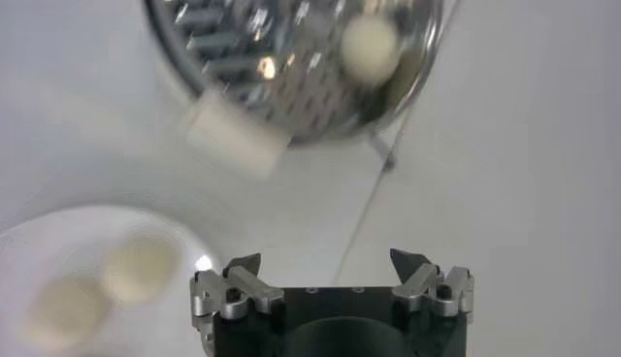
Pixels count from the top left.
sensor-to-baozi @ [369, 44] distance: 14.7 in
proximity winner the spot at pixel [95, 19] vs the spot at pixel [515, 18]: The spot at pixel [95, 19]
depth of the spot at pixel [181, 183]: 17.7 in
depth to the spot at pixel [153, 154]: 16.9 in
